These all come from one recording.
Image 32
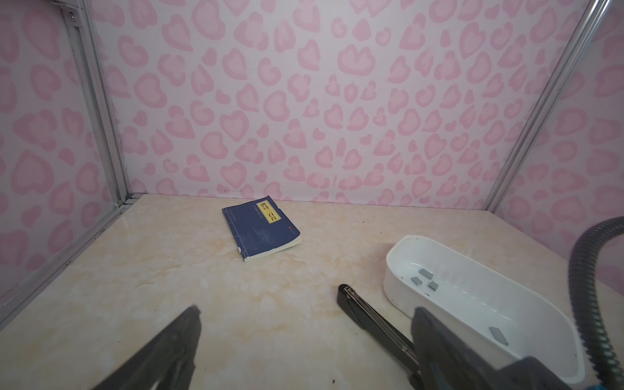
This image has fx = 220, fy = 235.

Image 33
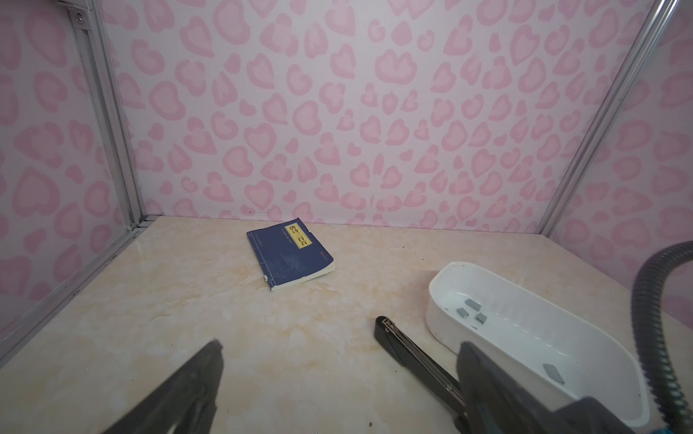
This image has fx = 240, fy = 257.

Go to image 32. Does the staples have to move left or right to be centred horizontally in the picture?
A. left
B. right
A.
